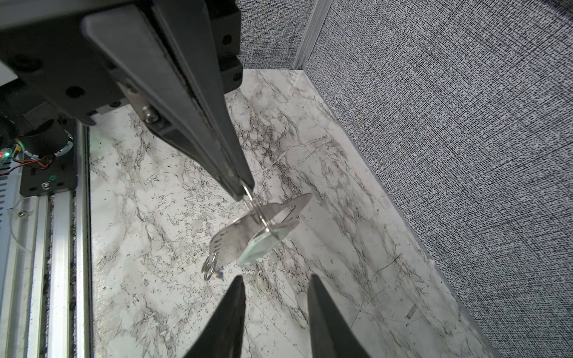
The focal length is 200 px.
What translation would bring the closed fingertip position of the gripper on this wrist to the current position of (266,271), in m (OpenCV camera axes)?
(-0.023, 0.137, 0.307)

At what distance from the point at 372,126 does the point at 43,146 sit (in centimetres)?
80.2

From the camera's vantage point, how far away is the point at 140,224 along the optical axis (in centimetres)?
37.9

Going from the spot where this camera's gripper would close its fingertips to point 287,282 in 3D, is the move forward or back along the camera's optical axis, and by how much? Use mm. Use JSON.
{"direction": "forward", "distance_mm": 308}

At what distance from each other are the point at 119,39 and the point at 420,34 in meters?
0.662

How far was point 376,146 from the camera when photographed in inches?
26.18

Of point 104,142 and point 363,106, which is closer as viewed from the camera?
point 104,142

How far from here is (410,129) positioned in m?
0.566

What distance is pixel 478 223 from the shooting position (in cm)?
47.3

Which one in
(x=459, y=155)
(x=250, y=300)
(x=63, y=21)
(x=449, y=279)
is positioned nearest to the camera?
(x=63, y=21)

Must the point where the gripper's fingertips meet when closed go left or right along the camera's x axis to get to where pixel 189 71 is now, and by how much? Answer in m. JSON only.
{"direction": "left", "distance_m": 0.034}

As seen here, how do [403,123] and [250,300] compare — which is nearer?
[250,300]

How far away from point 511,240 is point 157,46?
0.680m

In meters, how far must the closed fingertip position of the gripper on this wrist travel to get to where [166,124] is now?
0.099

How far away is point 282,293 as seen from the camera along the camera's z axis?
0.390m

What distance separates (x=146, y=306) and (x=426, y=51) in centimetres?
77.9

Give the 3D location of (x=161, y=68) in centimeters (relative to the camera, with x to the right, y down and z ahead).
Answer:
(-4.4, -3.6, 7.5)

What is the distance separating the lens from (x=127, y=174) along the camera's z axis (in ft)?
1.375

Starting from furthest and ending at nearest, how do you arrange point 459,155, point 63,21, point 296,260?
point 459,155, point 296,260, point 63,21

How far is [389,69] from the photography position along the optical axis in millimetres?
584

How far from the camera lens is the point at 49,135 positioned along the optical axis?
0.356 meters

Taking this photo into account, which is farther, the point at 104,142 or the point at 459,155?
the point at 459,155

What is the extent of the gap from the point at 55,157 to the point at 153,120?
0.450 metres

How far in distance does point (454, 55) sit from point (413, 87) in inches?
3.90

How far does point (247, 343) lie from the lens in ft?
1.103

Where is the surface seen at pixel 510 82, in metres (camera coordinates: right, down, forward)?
(0.458, -0.164, 0.394)

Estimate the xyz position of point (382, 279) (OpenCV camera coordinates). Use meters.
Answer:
(0.244, 0.236, 0.467)
